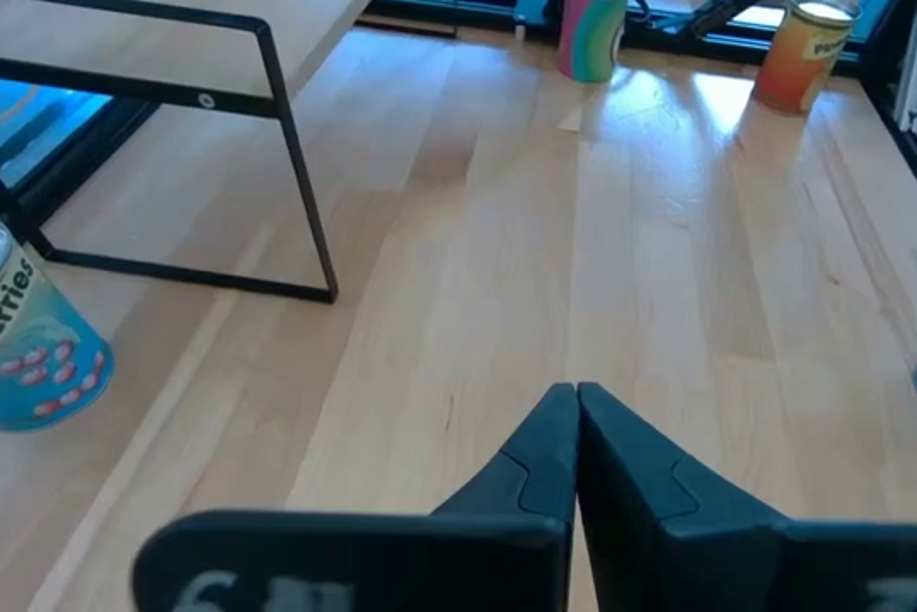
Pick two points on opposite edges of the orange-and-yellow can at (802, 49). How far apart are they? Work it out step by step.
Real size ≈ 6.4 cm
Endpoints: (776, 36), (832, 64)
Apparent size = sqrt((832 - 776)^2 + (64 - 36)^2) = 63 px
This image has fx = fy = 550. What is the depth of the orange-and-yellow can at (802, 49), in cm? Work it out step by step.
Depth = focal length * real size / apparent size = 550 * 6.4 / 63 = 55.9 cm
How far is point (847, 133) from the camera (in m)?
0.569
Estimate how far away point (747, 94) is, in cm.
60.3
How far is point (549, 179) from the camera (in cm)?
47.5
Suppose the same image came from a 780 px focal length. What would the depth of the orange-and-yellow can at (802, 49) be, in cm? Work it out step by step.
Depth = focal length * real size / apparent size = 780 * 6.4 / 63 = 79.2 cm
